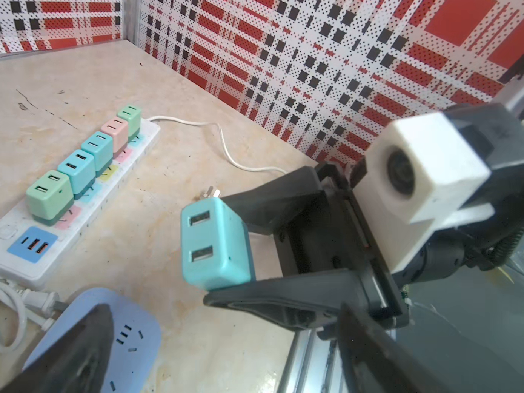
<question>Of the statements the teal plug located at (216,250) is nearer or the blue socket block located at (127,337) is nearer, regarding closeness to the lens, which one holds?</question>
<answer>the teal plug is nearer</answer>
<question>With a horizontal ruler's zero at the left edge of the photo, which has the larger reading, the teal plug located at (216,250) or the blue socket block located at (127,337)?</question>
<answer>the teal plug</answer>
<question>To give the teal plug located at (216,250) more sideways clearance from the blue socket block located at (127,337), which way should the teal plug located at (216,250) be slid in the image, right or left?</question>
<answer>right</answer>
